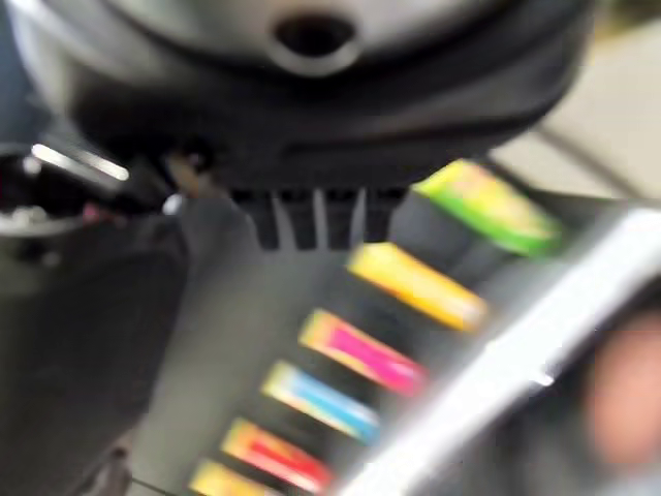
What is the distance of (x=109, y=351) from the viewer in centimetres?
7.2

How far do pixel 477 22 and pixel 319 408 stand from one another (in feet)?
1.807

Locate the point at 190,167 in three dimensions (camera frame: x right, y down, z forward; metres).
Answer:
(-0.030, -0.020, 0.069)

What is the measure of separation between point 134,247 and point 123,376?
0.036 meters

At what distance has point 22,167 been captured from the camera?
12.9 centimetres

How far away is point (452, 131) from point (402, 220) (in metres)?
0.549

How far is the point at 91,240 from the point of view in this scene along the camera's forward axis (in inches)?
2.33

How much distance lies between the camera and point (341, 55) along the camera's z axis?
0.048 meters

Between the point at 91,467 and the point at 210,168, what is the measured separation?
0.081 meters

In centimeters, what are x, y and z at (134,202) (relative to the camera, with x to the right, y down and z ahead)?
(-4.0, -1.2, 6.5)

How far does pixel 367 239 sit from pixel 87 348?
0.304 feet

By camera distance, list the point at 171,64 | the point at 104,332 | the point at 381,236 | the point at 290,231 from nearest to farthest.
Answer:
the point at 171,64 < the point at 104,332 < the point at 381,236 < the point at 290,231

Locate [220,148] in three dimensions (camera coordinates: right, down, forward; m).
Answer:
(-0.022, -0.022, 0.063)

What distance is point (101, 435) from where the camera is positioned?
7.8 cm

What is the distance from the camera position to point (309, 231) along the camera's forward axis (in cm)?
11.2

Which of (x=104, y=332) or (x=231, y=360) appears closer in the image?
(x=104, y=332)

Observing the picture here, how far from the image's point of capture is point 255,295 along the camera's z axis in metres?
0.641

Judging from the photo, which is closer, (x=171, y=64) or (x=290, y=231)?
(x=171, y=64)

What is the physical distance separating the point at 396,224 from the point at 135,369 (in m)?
0.552

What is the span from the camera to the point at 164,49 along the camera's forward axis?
47 mm

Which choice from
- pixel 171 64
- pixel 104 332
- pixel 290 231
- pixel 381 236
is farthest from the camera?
pixel 290 231

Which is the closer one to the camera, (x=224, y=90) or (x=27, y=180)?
(x=224, y=90)

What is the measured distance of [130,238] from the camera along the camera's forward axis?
0.063 meters
